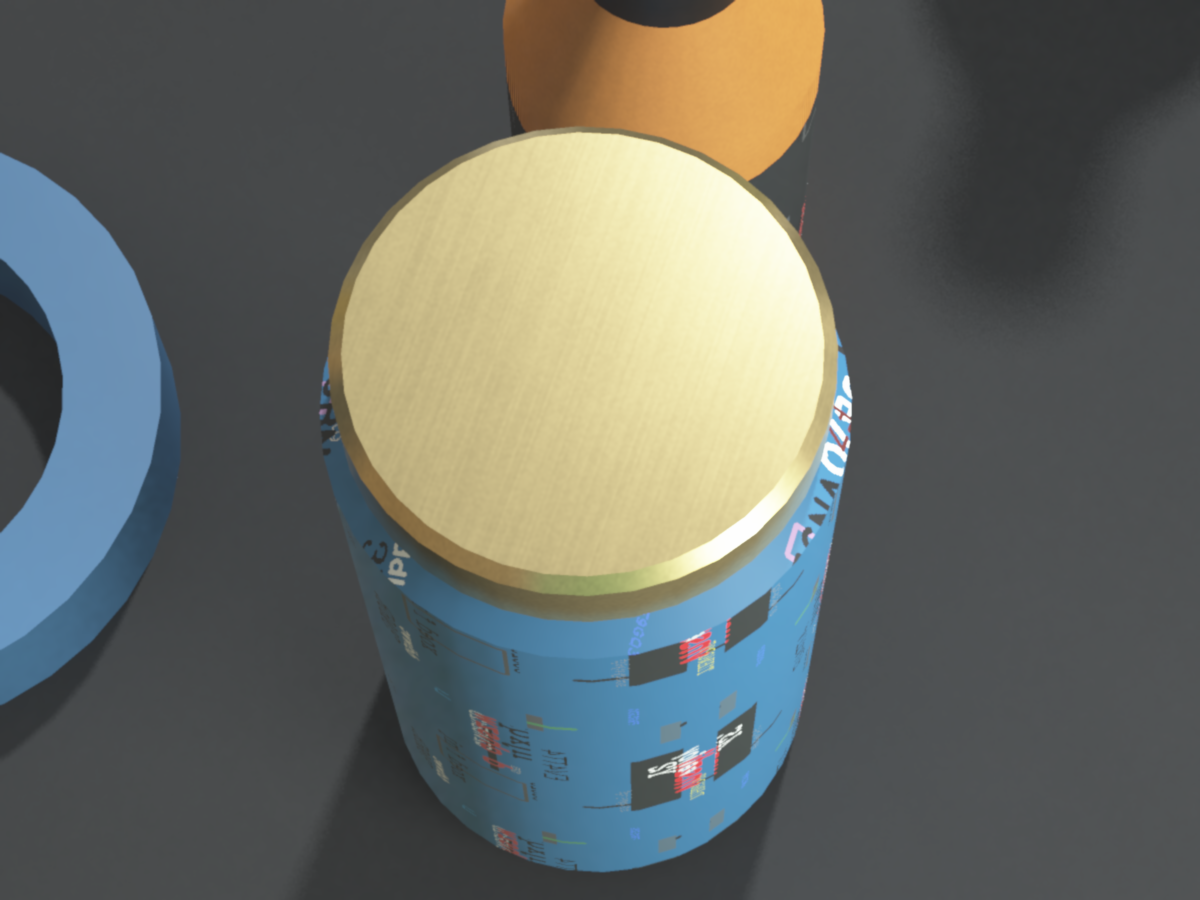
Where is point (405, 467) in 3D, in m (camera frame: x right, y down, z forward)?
(-0.026, 0.002, 0.379)

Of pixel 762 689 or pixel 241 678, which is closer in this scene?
pixel 762 689

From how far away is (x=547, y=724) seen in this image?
42.1 cm

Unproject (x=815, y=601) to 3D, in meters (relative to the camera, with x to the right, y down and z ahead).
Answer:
(0.033, 0.023, 0.439)

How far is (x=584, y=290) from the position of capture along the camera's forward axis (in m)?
0.39

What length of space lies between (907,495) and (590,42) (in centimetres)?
12.5

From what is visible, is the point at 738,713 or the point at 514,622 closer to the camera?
the point at 514,622

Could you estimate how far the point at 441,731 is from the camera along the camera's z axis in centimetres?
45.5

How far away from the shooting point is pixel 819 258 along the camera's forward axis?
556 mm

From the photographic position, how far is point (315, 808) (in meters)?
0.52

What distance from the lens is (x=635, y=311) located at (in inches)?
15.21

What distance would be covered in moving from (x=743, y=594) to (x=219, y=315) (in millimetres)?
192

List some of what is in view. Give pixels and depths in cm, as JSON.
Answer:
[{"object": "jar", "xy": [589, 486], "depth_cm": 37.7}]

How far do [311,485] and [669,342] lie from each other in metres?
0.17

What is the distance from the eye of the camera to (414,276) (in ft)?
1.27

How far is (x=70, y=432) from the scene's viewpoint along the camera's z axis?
51.9 centimetres

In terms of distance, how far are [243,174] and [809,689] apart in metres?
0.15
